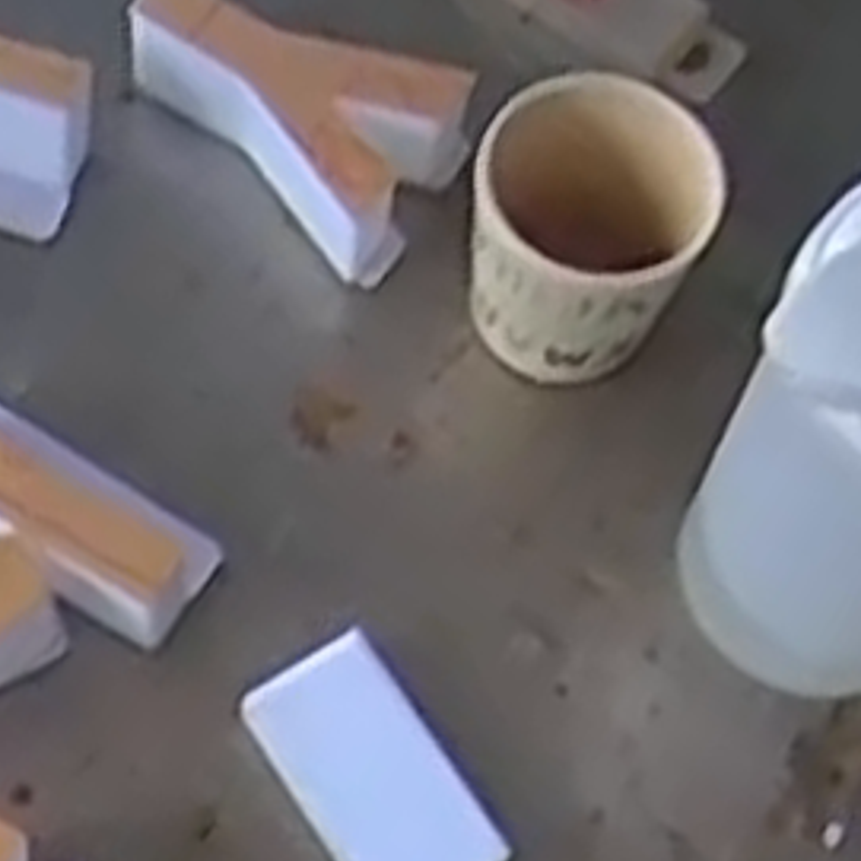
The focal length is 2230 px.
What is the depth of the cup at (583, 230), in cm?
71.5
